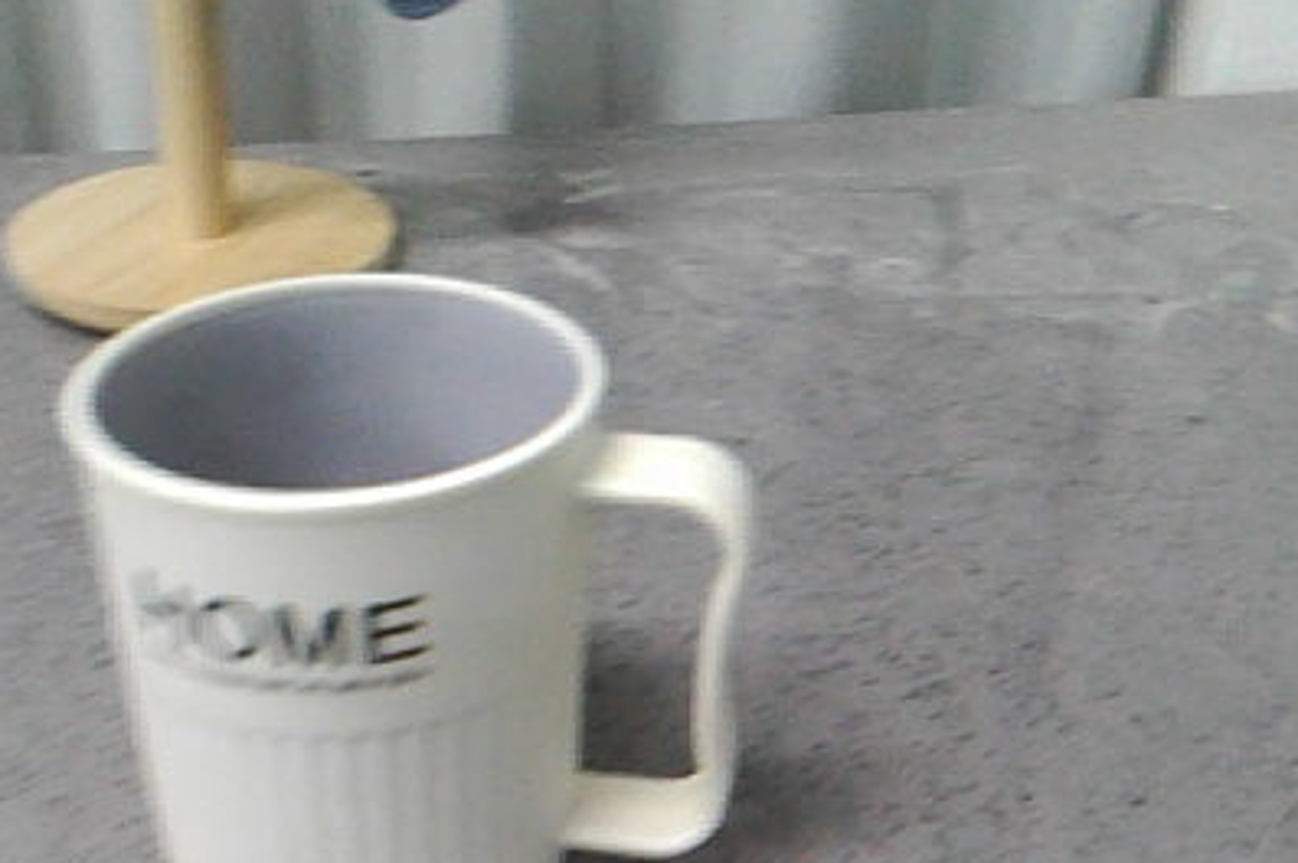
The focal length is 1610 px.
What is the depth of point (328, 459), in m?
0.304
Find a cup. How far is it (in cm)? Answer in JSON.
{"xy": [416, 779], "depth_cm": 25.7}
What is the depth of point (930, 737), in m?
0.334
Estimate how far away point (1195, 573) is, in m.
0.382
